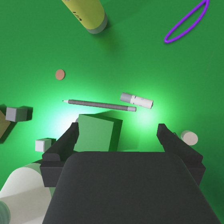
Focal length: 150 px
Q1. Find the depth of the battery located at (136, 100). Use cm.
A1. approximately 22.2 cm

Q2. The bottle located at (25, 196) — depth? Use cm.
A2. approximately 14.8 cm

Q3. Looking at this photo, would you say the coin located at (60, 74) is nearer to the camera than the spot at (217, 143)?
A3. nope

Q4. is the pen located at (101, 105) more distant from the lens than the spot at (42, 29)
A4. nope

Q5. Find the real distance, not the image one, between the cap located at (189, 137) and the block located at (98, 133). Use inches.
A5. approximately 4.8 in

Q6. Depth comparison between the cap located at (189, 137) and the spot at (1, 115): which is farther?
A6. the spot at (1, 115)

